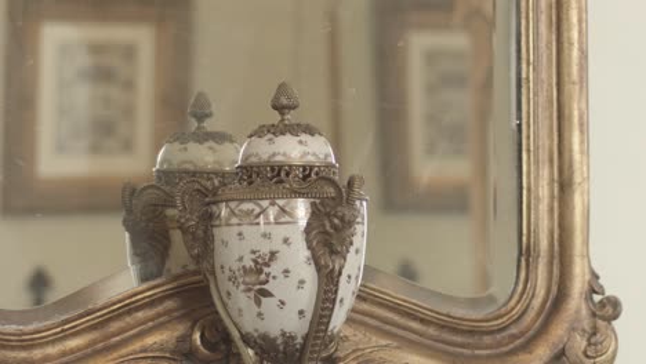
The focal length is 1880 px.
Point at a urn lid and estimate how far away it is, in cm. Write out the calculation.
Pixel: (286, 138)
Endpoints: (251, 133), (330, 146)
Span in pixels = sqrt((330 - 251)**2 + (146 - 133)**2) = 80 px
Physical span ~ 9.1 cm
Depth = focal length * physical span / span in pixels = 1880 * 9.1 / 80 = 213.8 cm
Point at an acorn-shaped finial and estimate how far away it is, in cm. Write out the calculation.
Pixel: (285, 101)
Endpoints: (285, 82), (285, 122)
Span in pixels = 122 - 82 = 40 px
Physical span ~ 4.7 cm
Depth = focal length * physical span / span in pixels = 1880 * 4.7 / 40 = 220.9 cm
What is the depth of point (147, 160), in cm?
227.6
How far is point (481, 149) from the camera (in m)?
2.420
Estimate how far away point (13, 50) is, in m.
2.265
